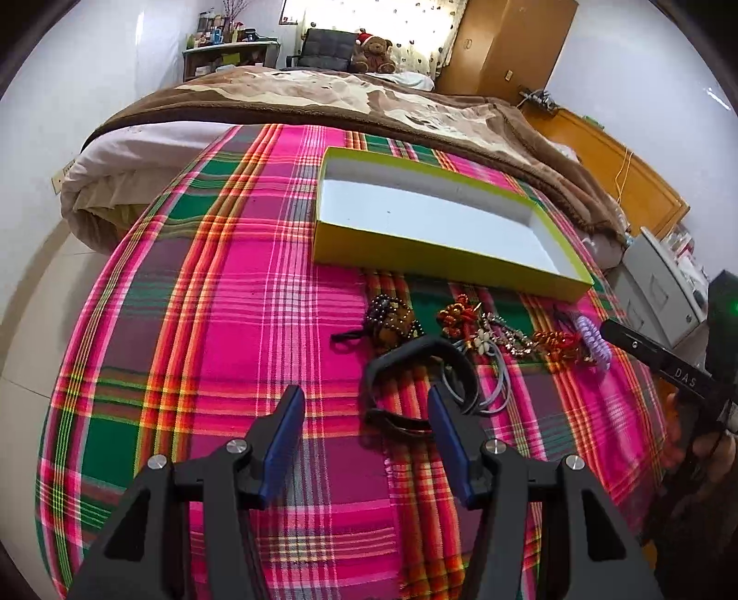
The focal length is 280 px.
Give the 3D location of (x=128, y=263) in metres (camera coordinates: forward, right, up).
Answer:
(0.151, -0.172, 0.040)

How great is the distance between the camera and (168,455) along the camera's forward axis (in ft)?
0.324

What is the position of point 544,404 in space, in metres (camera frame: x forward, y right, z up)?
(0.166, 0.128, -0.061)

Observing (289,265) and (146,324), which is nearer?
(146,324)

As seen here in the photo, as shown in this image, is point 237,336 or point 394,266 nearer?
point 237,336

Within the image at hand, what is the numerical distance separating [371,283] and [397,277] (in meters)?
0.022

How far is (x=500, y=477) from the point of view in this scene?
6.2 cm

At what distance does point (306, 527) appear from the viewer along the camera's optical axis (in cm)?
9.8

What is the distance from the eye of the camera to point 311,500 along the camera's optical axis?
4.20 inches

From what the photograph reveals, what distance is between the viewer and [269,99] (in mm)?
594

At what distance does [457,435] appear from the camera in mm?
83

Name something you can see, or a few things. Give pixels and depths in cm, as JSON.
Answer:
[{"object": "shallow yellow-green cardboard box", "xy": [443, 266], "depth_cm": 19.7}]

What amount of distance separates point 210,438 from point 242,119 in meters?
0.583

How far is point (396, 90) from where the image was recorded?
4.155 ft

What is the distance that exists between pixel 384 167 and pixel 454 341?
8.05 inches

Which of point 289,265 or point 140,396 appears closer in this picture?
point 140,396

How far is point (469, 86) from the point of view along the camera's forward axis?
1.439 meters

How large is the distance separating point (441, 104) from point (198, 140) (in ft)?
4.992
